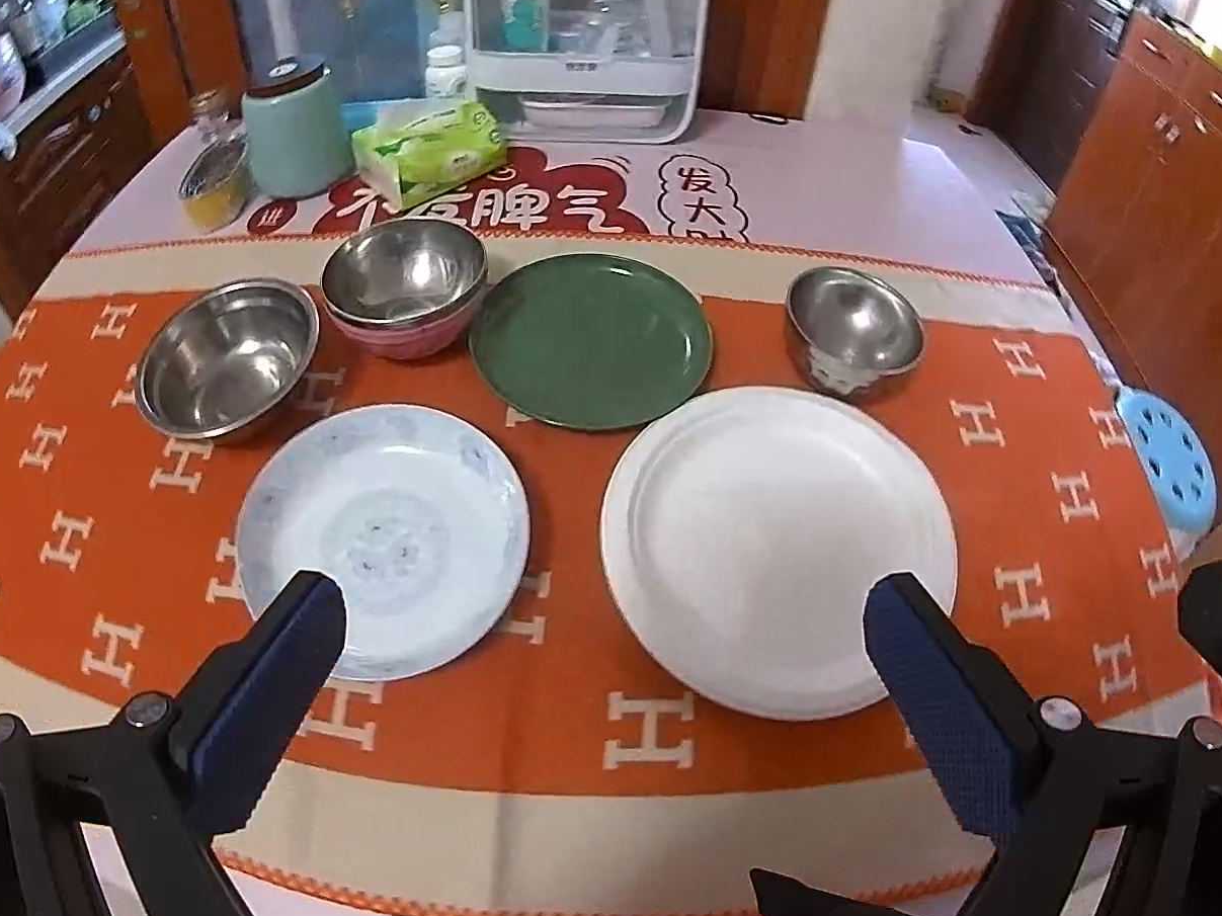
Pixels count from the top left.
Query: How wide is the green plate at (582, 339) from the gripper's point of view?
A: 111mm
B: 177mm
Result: B
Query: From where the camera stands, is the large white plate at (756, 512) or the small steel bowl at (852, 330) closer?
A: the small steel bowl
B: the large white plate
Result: B
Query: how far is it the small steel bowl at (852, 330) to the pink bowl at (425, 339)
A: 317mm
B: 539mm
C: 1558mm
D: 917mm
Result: A
